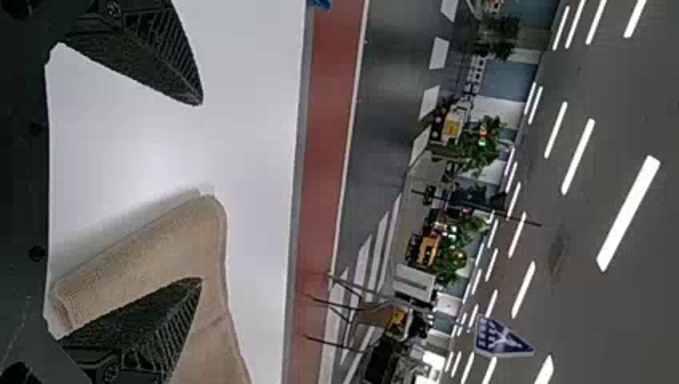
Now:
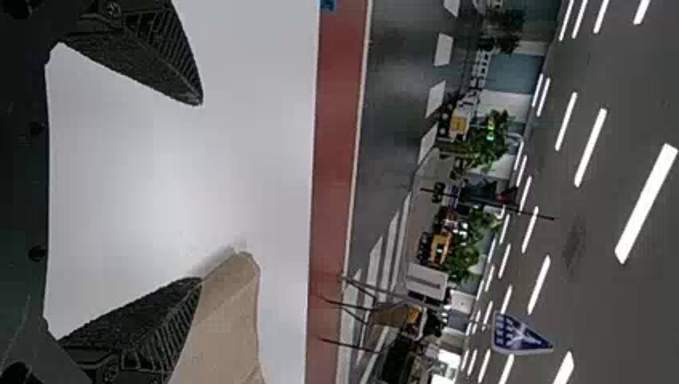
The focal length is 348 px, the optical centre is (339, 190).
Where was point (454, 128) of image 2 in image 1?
[446, 132]
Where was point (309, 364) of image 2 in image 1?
[293, 361]
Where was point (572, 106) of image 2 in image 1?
[562, 115]
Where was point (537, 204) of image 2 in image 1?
[525, 210]
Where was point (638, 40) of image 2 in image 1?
[627, 53]
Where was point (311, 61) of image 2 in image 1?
[296, 61]
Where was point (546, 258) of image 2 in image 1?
[532, 263]
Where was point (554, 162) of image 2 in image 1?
[543, 169]
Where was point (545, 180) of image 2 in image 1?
[533, 186]
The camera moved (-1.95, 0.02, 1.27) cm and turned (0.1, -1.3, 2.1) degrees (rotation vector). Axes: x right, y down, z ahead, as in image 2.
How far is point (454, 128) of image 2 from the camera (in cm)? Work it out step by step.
Match in image 1: (446, 132)
Lens distortion: small
Without the rotation = (446, 132) rotated by (-0.1, 1.3, -2.1) degrees = (452, 128)
Shift in x = 452 - 454 = -2 px, too small to triangulate
Estimated depth ~ 882.1 cm
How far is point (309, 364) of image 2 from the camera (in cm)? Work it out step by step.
Match in image 1: (293, 361)
Lens distortion: small
Without the rotation = (293, 361) rotated by (-0.1, 1.3, -2.1) degrees = (307, 363)
Shift in x = 307 - 309 = -2 px, too small to triangulate
Estimated depth ~ 350.0 cm
